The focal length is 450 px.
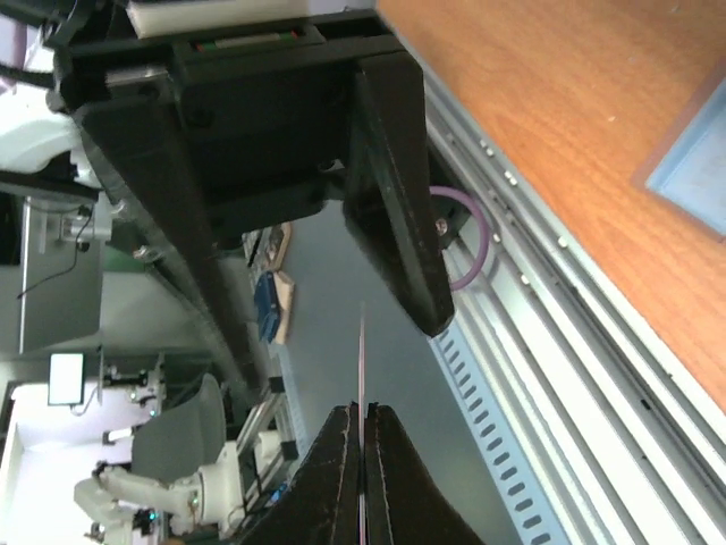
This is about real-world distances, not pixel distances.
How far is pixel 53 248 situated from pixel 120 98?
0.839 m

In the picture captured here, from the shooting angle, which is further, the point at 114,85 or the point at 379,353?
the point at 379,353

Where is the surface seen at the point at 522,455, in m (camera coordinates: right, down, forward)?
(0.116, 0.133, 0.317)

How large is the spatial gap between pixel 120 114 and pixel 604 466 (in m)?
0.302

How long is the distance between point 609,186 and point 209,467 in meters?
0.934

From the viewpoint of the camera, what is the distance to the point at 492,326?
0.349 meters

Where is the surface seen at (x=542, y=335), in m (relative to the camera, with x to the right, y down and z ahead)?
(0.127, 0.046, 0.308)

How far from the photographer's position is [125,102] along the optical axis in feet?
0.362

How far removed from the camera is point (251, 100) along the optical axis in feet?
0.422

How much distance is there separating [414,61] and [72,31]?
131 mm

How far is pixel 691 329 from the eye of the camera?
227mm

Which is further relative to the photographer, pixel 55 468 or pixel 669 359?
pixel 55 468

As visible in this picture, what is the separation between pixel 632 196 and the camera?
0.840 ft

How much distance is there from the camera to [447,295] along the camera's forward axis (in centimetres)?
12.5

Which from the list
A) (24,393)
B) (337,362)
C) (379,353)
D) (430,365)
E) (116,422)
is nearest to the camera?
(430,365)

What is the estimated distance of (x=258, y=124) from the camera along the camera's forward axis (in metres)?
0.136

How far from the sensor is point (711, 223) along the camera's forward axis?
0.210 meters
